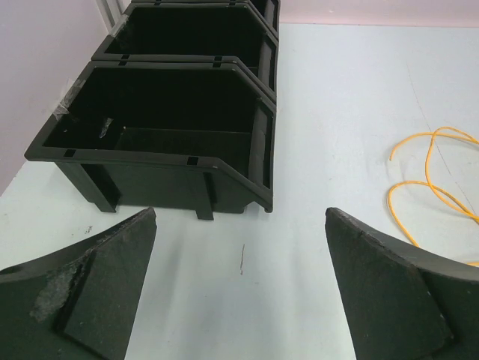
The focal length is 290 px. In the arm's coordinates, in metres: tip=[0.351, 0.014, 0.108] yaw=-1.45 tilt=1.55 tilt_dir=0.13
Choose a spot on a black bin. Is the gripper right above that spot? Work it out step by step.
Black bin: at (145, 134)
Going straight down, the gripper lands at: (245, 284)
Gap right in the image ~ -0.109 m
Gap up in the image ~ 0.163 m
Image right, in the arm's axes = (cos(yaw), sin(yaw)) = (cos(-1.45), sin(-1.45)) = (0.121, -0.993)
Image up, in the arm's axes = (-sin(yaw), cos(yaw)) = (0.993, 0.121)
Move = gap right * image right + gap up * image up = -0.109 * (0.121, -0.993) + 0.163 * (0.993, 0.121) = (0.149, 0.128) m
New position = tip + move = (0.351, 0.014) + (0.149, 0.128) = (0.500, 0.142) m
Length of the move = sqrt(0.149**2 + 0.128**2) = 0.196 m
Lined up (within 0.02 m)? 0.196 >= 0.02, so no
